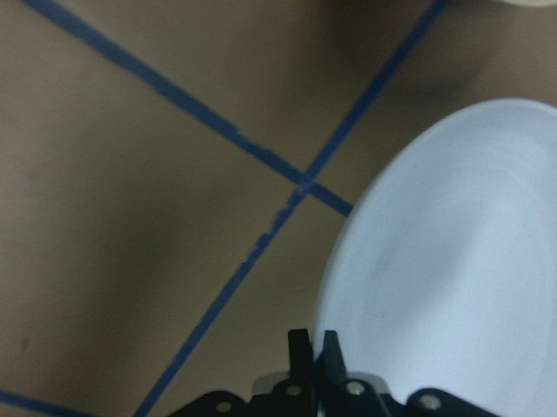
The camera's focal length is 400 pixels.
Input: How far is the spot at pixel (493, 301) from where the picture was taken in m?
Output: 0.215 m
Input: Kindly provide the distance between the spot at pixel (493, 301) and the spot at pixel (520, 361). Give it in m.
Output: 0.041 m
Input: Depth of the spot at pixel (499, 173) from the viewer in m?
Output: 0.195 m
Input: Would you say the spot at pixel (260, 198) sits under 0.1 m away from the camera?
Output: no
Input: Give the 3D distance separating the spot at pixel (411, 31) and the spot at pixel (90, 56). Give it in m.
Output: 0.195 m
Input: does the spot at pixel (90, 56) exceed 0.4 m in distance from the camera
Output: no
Input: Given the spot at pixel (520, 361) and the spot at pixel (411, 31), return the one farther from the camera.
Output: the spot at pixel (411, 31)
